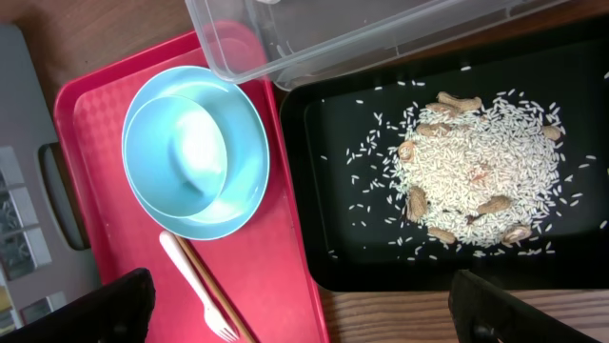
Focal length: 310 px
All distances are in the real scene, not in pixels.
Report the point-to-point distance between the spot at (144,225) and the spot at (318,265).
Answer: 234mm
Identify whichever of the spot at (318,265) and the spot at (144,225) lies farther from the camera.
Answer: the spot at (144,225)
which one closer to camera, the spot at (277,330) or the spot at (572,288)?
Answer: the spot at (572,288)
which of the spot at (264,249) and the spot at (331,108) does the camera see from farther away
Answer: the spot at (264,249)
